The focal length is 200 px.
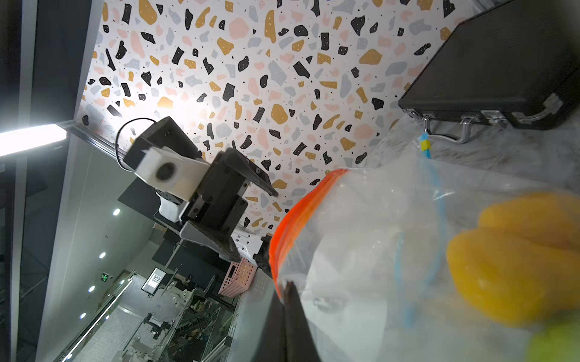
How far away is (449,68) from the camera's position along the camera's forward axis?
1.306ft

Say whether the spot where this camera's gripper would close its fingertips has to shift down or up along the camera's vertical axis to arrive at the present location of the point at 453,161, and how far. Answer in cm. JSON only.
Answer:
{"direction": "up", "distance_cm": 8.0}

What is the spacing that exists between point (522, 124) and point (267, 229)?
80.5cm

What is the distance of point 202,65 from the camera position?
0.680 metres

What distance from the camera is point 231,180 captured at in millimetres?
270

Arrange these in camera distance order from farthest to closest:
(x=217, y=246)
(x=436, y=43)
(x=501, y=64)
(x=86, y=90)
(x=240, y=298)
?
(x=240, y=298) → (x=86, y=90) → (x=436, y=43) → (x=501, y=64) → (x=217, y=246)

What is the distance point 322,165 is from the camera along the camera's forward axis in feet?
2.507

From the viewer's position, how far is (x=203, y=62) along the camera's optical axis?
2.218 feet

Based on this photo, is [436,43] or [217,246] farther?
[436,43]

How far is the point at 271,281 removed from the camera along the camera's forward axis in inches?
29.31

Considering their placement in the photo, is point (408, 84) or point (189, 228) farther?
point (408, 84)

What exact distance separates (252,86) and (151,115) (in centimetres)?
40.3

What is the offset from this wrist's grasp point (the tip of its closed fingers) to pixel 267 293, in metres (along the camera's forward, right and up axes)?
(0.625, -0.065, -0.326)

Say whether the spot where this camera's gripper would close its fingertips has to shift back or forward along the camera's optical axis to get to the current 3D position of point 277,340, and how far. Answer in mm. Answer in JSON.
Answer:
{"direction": "back", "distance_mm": 32}

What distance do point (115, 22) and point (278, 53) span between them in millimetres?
543

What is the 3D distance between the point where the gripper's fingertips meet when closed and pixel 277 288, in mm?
6

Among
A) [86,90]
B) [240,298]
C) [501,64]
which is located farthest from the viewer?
[240,298]

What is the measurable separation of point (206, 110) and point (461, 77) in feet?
2.327

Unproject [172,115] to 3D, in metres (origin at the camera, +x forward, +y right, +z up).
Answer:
(0.755, -0.424, 0.221)

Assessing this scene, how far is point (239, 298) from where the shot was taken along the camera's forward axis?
974 millimetres

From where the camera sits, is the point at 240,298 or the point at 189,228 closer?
the point at 189,228

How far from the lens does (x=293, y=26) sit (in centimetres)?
60.6

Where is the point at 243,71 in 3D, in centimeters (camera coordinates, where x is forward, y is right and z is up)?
(67.2, -13.9, 33.5)

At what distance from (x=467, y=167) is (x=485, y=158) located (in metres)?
0.024

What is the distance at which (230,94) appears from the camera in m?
0.706

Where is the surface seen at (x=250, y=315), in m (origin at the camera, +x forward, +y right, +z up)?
(0.750, -0.132, -0.470)

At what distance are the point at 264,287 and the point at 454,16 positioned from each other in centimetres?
99.5
